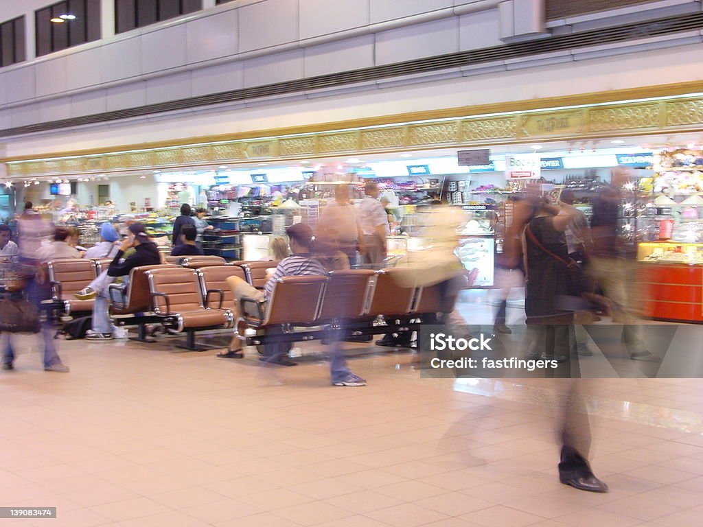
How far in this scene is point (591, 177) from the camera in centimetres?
1273

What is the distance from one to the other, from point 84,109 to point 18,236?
13.3 m

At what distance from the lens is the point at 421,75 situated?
13266 mm

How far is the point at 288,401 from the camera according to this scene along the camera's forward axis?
6.90 meters

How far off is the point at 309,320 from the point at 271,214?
8.38 metres

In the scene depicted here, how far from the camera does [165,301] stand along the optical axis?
31.4 feet

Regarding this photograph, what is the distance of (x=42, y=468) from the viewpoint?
16.1 feet

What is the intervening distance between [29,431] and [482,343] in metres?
5.07

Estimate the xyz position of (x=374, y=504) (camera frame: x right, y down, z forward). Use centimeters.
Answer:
(12, 127, 431)

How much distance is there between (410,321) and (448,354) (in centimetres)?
157

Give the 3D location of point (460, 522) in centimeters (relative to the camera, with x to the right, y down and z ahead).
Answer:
(54, 128, 401)

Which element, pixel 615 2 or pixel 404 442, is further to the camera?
pixel 615 2

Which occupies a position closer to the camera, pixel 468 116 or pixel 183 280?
pixel 183 280

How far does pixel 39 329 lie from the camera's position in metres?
8.02

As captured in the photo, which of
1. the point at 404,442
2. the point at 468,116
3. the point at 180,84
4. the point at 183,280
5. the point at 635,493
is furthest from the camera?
the point at 180,84

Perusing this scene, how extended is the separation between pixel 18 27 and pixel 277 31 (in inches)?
491

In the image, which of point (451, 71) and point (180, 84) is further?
point (180, 84)

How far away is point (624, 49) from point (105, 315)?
7718 mm

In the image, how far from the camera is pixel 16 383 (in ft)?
25.1

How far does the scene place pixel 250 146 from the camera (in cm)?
1653

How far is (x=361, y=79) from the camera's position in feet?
46.5

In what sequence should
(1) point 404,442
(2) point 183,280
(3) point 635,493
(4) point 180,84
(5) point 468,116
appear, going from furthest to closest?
1. (4) point 180,84
2. (5) point 468,116
3. (2) point 183,280
4. (1) point 404,442
5. (3) point 635,493

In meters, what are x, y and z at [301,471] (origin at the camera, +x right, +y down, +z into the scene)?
(-0.30, 1.25, 4.89)
